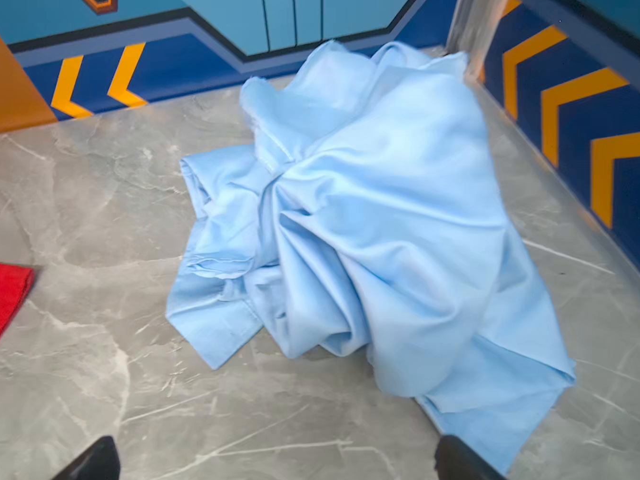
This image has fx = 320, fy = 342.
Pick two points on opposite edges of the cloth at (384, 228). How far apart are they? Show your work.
True span ≈ 29.7 cm
Edges: (187, 157), (544, 286)
Span in pixels = √((544 - 187)² + (286 - 157)²) = 380 px
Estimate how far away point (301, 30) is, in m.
0.426
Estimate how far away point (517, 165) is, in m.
0.302
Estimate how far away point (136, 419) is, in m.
0.225
